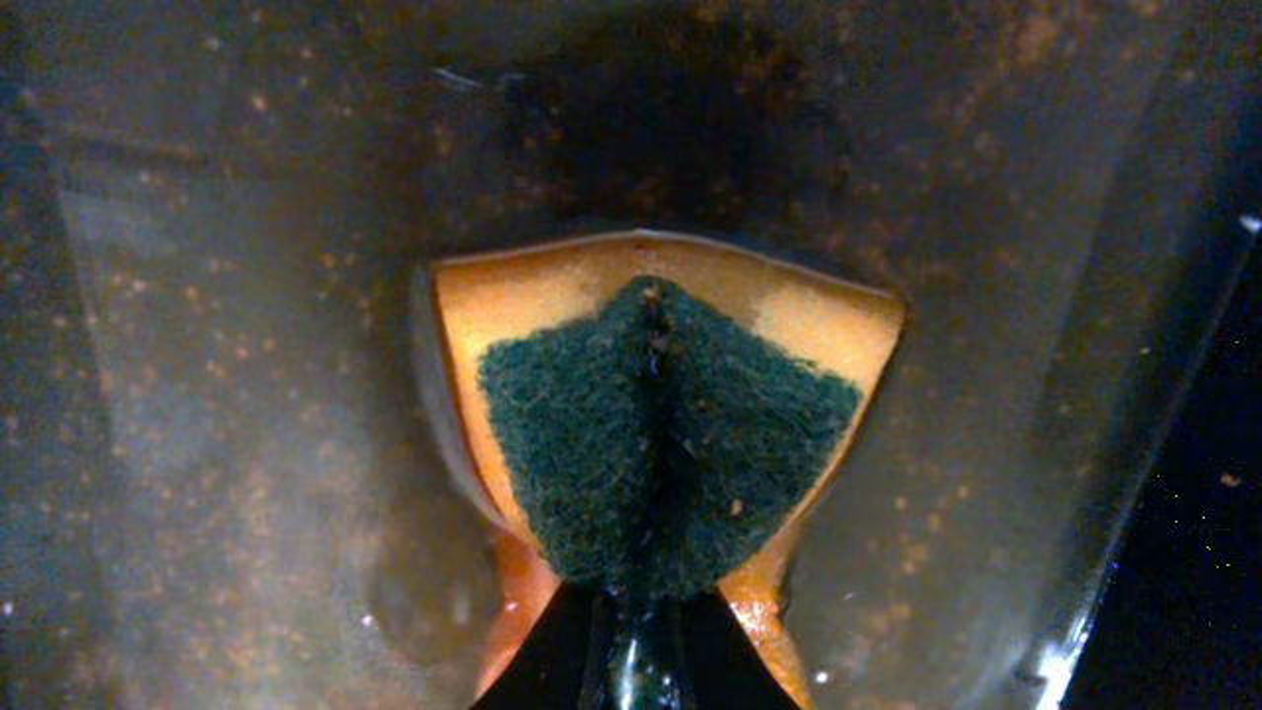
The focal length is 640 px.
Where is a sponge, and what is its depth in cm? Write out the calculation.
Pixel: (667, 425)
Edge pixels: (485, 355), (781, 522)
Size in pixels = sqrt((781 - 485)^2 + (522 - 355)^2) = 340 px
True size: about 4.1 cm
Depth = focal length * true size / size in pixels = 640 * 4.1 / 340 = 7.7 cm
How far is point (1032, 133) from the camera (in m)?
0.081
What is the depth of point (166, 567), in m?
0.100
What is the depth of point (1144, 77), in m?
0.079
